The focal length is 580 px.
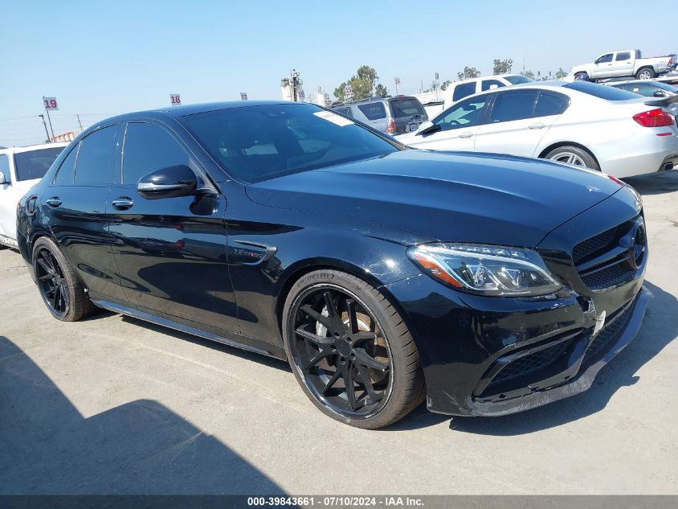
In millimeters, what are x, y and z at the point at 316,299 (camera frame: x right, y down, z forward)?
(-107, 218, 2809)

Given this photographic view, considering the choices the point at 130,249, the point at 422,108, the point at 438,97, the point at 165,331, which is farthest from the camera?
the point at 438,97

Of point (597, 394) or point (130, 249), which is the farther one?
point (130, 249)

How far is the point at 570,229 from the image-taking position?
8.18ft

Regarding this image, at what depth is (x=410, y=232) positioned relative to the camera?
245cm

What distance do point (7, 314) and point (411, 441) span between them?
15.3 feet

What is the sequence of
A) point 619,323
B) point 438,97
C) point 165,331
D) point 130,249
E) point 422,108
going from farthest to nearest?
point 438,97 > point 422,108 > point 165,331 > point 130,249 > point 619,323

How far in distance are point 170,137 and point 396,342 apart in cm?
203

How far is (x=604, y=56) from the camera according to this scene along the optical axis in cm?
3302

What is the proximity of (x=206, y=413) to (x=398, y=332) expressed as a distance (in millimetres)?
1322

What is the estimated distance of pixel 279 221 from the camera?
288cm

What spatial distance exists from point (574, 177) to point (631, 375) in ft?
3.47

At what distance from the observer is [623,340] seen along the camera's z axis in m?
2.74

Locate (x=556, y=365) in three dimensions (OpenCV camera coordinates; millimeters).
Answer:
(902, 460, 2408)

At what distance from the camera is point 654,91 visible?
11.9m

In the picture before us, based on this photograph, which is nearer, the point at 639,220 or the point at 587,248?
the point at 587,248

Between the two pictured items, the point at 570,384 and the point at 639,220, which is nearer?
the point at 570,384

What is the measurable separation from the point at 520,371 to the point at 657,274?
2.52m

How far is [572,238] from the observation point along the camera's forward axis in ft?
8.05

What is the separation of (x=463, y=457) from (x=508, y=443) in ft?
0.71

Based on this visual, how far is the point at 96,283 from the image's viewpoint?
4.45 metres

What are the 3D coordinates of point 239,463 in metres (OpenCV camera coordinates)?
(-0.46, 0.96, 2.67)

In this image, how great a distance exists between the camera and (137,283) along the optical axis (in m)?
3.88
